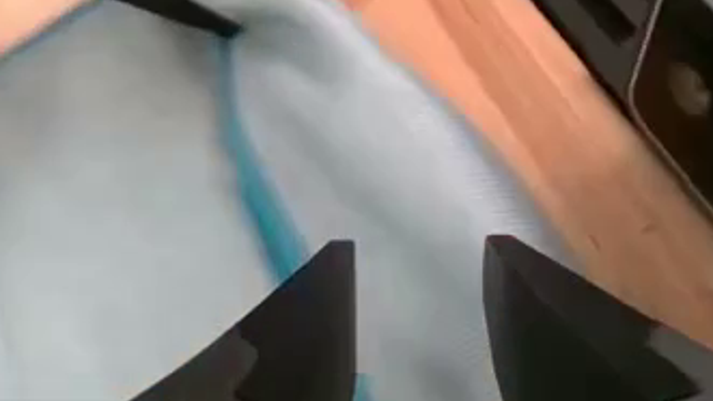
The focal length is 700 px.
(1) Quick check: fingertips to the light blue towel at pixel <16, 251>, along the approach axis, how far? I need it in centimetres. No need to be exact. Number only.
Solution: 6
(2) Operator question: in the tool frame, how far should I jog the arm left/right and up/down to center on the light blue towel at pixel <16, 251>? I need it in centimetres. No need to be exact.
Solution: left: 10; down: 3
